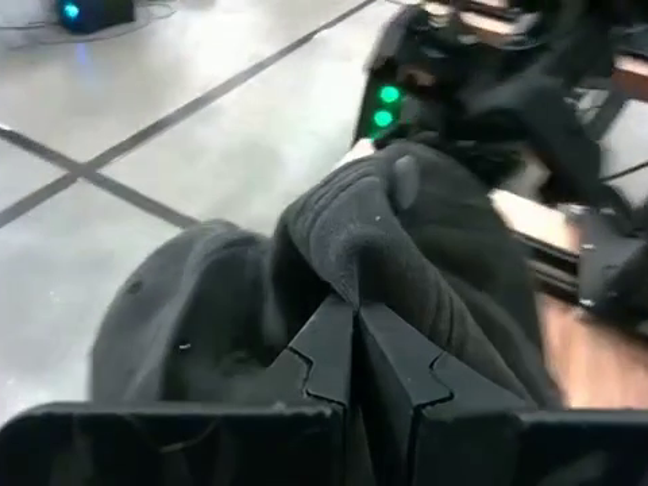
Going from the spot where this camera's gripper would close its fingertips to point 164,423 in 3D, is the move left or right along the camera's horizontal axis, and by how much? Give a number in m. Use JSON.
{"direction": "left", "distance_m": 0.020}

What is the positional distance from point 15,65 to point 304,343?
3158 millimetres

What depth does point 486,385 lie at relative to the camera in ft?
0.210

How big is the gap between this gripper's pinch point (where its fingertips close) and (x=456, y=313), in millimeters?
29

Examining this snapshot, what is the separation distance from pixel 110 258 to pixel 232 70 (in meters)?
1.759

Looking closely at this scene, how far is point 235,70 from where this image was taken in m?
2.848

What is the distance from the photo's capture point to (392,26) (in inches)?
10.25

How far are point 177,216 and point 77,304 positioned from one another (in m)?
0.528

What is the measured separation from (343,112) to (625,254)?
225.3 cm

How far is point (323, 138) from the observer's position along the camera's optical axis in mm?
2378

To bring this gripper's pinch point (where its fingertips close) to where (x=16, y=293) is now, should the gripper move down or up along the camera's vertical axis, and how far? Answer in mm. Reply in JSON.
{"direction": "down", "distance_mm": 146}

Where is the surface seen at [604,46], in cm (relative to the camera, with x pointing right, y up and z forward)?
(17.1, 12.0, 27.0)

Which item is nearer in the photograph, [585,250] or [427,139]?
[427,139]

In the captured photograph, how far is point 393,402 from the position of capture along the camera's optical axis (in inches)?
2.79

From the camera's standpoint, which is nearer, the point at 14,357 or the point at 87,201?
the point at 14,357

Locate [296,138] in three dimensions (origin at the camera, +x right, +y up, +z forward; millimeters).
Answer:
(-149, 559, 2339)

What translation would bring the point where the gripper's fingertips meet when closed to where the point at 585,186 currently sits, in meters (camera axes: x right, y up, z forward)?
(0.111, 0.045, 0.090)

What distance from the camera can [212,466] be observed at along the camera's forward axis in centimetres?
3.5

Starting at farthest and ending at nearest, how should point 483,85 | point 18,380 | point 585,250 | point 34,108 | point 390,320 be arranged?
point 34,108, point 18,380, point 585,250, point 483,85, point 390,320

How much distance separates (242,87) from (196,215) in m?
1.244

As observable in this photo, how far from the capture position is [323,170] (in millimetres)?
2156

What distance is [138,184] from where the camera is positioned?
6.158 ft

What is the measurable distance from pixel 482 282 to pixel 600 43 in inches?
8.63

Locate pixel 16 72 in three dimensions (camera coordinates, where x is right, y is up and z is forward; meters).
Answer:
(-1.748, 0.972, 2.418)

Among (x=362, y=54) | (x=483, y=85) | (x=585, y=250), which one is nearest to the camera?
(x=483, y=85)

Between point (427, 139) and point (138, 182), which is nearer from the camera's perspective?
point (427, 139)

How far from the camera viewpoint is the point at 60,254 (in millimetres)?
1530
